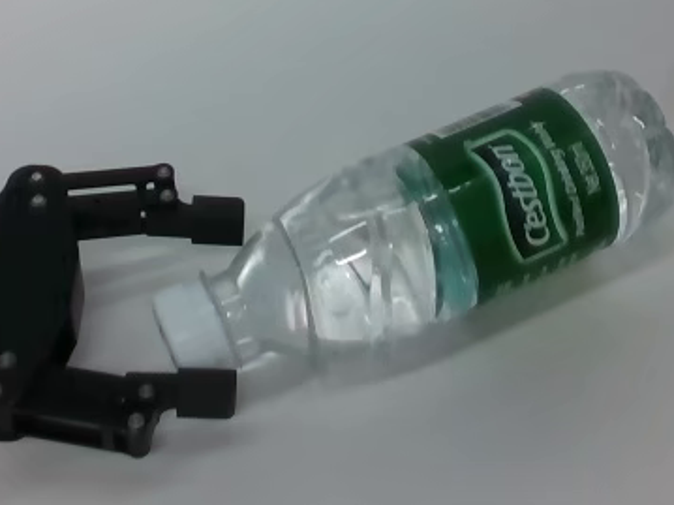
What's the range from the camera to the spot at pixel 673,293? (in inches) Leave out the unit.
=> 15.2
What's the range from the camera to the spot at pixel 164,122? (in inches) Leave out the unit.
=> 18.9
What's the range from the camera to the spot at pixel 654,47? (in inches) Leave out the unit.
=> 18.7
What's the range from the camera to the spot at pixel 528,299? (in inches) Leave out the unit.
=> 15.4
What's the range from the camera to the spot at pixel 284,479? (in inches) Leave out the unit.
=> 14.0
